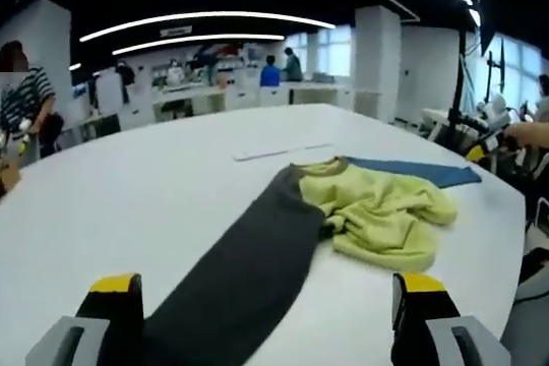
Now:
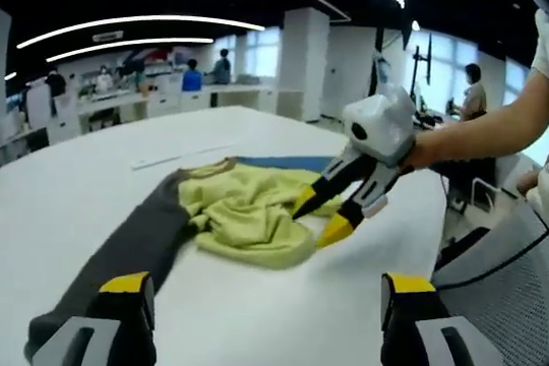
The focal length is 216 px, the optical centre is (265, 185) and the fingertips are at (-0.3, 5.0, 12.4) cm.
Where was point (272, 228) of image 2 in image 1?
[406, 233]
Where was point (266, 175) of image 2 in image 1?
[385, 178]
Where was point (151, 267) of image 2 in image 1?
[291, 267]
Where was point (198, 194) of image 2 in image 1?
[332, 194]
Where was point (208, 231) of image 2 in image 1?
[344, 233]
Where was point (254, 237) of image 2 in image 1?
[392, 242]
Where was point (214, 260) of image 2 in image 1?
[350, 263]
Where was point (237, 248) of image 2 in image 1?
[374, 252]
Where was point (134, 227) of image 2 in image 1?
[262, 223]
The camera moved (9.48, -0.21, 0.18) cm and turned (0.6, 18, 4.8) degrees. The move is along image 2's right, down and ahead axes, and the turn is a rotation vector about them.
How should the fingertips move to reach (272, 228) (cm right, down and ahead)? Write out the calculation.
Same point in image 1: (406, 233)
Lens distortion: too large to triangulate
Depth by eye: about 27.4 cm
Right of the camera = (x - centre x) * depth / focal length = (272 - 265) * 27.4 / 216 = 0.9 cm
Down from the camera = (y - centre y) * depth / focal length = (228 - 185) * 27.4 / 216 = 5.5 cm
From the fingertips = (right, down, depth) - fingertips = (0.9, 5.5, 27.4) - (-0.3, 5.0, 12.4) = (1.2, 0.5, 15.0) cm
Would the fingertips close on that exact spot? no
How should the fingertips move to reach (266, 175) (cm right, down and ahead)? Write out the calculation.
Same point in image 1: (385, 178)
Lens distortion: too large to triangulate
Depth by eye: about 38.0 cm
Right of the camera = (x - centre x) * depth / focal length = (266 - 265) * 38.0 / 216 = 0.2 cm
Down from the camera = (y - centre y) * depth / focal length = (175 - 185) * 38.0 / 216 = -1.8 cm
From the fingertips = (right, down, depth) - fingertips = (0.2, -1.8, 38.0) - (-0.3, 5.0, 12.4) = (0.5, -6.8, 25.6) cm
Would the fingertips close on that exact spot? no
